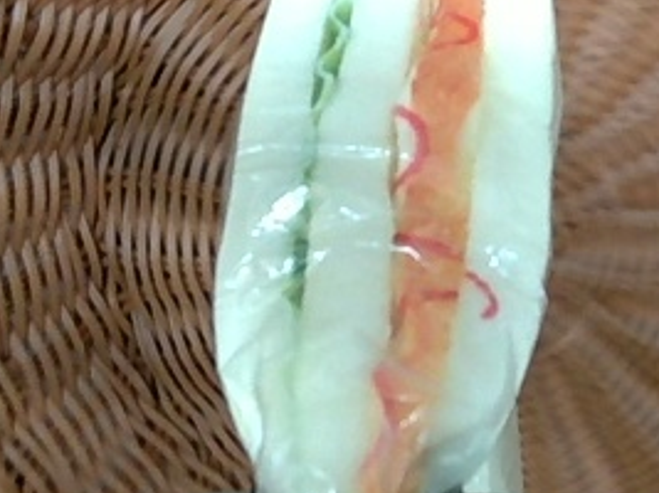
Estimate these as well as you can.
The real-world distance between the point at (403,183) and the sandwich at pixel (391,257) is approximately 0.012 m.
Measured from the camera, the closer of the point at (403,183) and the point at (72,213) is the point at (403,183).
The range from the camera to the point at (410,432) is 0.129 m.
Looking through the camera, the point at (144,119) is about 0.279 m away.
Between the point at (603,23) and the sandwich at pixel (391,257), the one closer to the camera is the sandwich at pixel (391,257).
